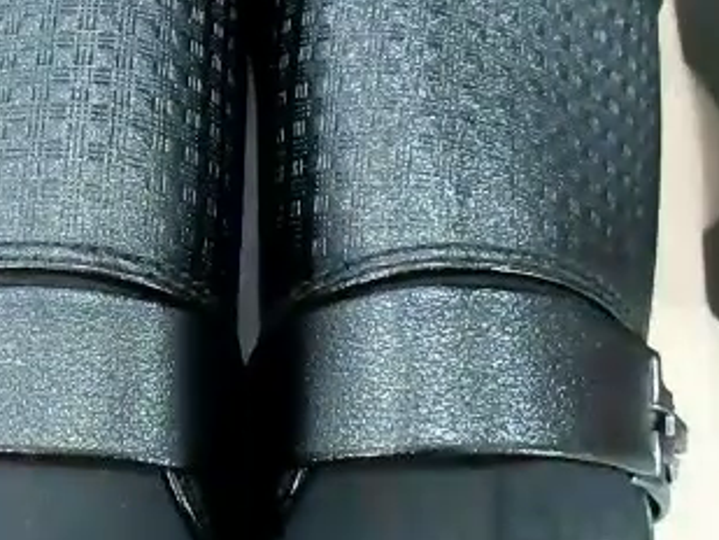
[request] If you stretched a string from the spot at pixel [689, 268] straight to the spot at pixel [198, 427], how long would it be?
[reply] Around 33.6 cm.
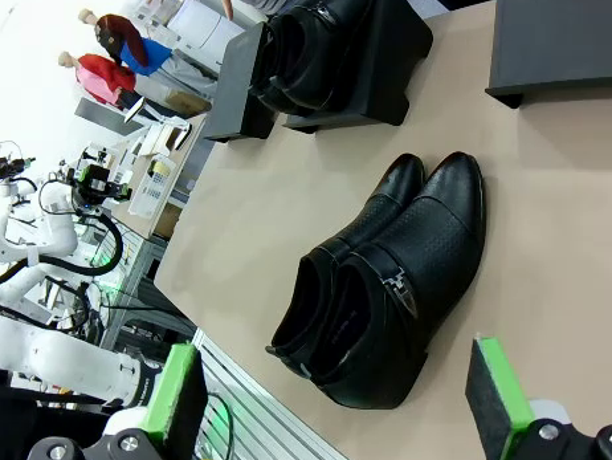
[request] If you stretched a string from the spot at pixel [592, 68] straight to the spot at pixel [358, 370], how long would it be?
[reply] Around 32.2 cm.
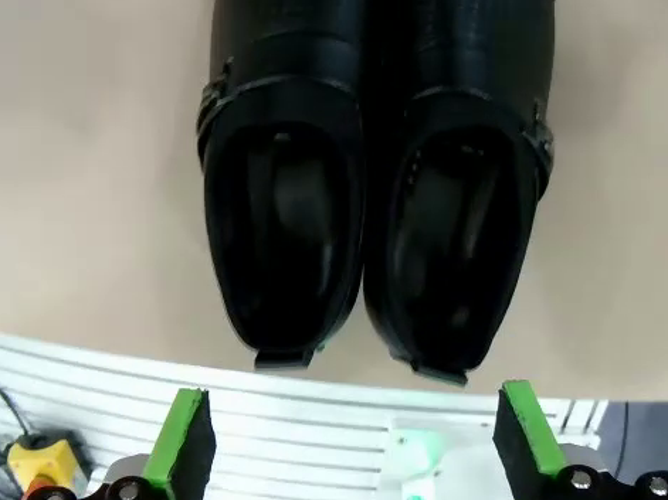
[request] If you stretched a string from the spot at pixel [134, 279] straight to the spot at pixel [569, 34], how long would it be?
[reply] Around 30.2 cm.
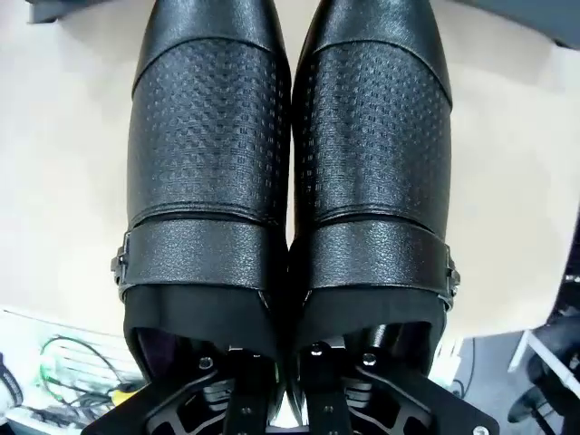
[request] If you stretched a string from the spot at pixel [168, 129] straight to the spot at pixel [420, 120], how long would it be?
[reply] Around 9.7 cm.
